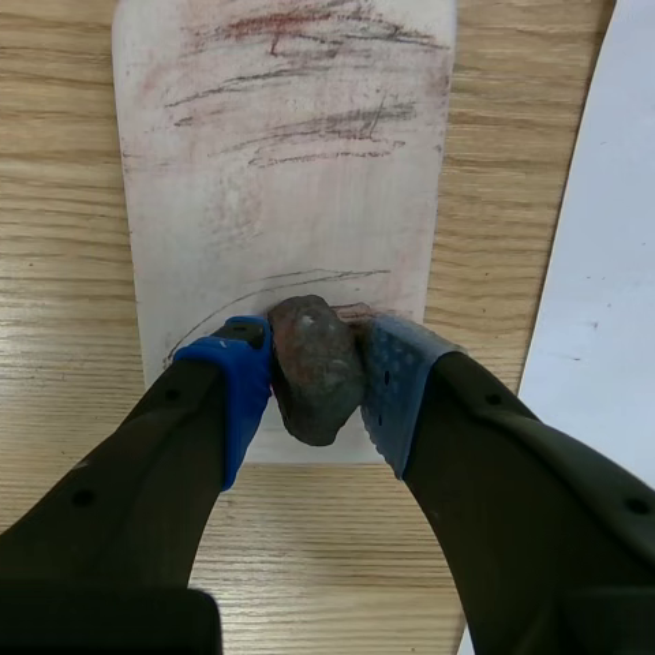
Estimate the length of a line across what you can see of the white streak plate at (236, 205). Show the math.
True size ~ 5.7 cm
Opposite edges: (126, 191), (435, 191)
Size in pixels = 435 - 126 = 309 px
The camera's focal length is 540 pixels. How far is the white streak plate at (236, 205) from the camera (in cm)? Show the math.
Distance from the camera = focal length * true size / size in pixels = 540 * 5.7 / 309 = 10.0 cm
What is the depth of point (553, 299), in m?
0.119
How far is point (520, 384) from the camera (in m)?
0.128
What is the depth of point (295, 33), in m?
0.087
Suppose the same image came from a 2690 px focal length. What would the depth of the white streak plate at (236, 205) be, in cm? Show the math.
Distance from the camera = focal length * true size / size in pixels = 2690 * 5.7 / 309 = 49.6 cm
